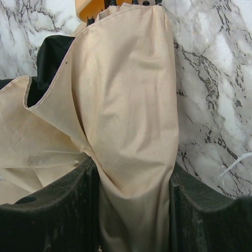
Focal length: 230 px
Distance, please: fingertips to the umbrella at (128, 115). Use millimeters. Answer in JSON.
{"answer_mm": 52}
